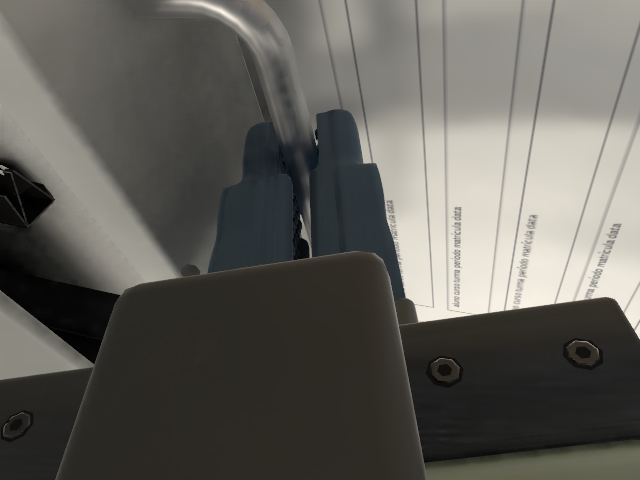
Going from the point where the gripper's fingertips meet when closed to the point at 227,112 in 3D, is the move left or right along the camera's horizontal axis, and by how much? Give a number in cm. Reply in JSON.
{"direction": "left", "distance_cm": 2.3}

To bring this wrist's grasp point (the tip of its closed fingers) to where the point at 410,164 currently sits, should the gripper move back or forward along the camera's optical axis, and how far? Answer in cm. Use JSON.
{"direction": "forward", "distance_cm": 2.5}

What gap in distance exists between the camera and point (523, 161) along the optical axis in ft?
0.54

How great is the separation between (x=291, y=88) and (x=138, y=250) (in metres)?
0.06

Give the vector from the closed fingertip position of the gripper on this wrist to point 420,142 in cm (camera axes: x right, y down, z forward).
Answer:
(3.7, -0.7, 1.6)

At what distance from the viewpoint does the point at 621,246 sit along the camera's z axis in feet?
0.60

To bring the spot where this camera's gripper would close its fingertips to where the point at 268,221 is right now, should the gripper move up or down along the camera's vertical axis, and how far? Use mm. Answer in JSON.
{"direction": "down", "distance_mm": 21}

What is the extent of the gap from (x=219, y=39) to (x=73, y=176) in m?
0.06

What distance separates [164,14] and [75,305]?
254mm

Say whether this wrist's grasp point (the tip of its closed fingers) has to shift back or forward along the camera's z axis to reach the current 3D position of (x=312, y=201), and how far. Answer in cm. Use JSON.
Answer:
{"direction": "back", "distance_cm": 3.8}

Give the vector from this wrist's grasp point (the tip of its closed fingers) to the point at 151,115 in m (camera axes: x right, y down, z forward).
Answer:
(-0.035, -0.003, -0.037)

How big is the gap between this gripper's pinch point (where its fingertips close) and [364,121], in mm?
28

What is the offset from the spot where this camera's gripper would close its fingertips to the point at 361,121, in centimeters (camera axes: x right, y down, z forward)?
(1.8, -1.4, 1.6)

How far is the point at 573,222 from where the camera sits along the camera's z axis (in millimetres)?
180

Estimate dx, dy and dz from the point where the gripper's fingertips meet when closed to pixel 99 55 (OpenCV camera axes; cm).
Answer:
(-4.0, -1.1, -5.5)

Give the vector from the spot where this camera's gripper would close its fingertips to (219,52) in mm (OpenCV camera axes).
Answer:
(-24, -26, -14)

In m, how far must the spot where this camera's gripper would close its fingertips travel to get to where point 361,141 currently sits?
0.03

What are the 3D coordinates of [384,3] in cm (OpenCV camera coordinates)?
(1.7, -6.3, 13.6)

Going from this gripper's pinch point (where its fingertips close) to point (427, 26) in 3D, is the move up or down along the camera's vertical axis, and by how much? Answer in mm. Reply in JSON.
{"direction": "up", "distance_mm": 32}

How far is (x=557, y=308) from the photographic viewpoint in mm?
72
